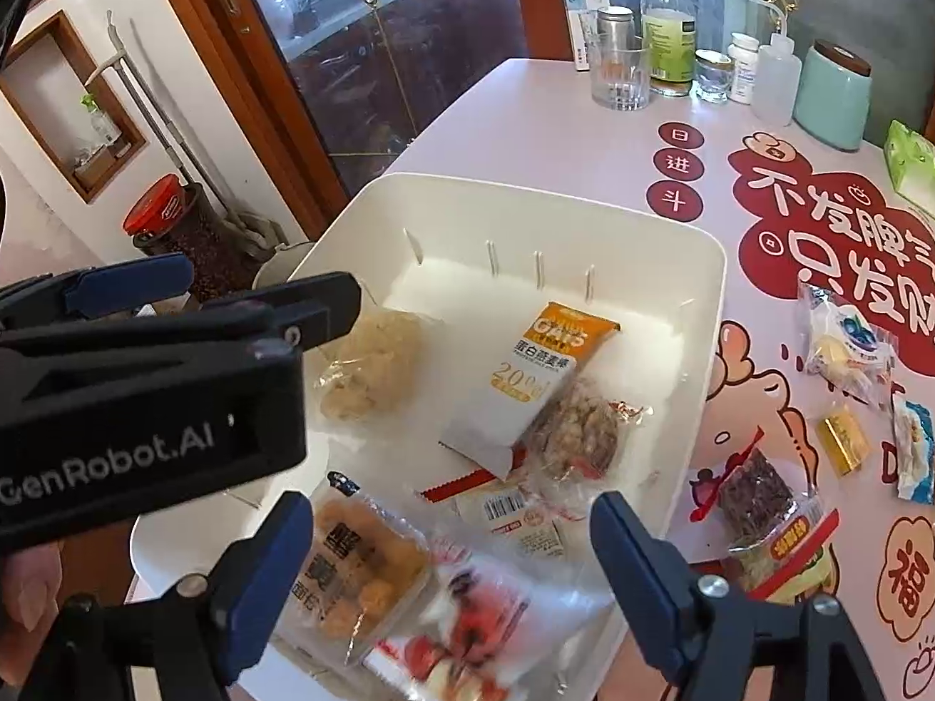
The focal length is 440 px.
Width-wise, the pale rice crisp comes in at 6.8 cm.
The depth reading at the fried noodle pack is 19.8 cm.
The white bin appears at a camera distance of 22.4 cm.
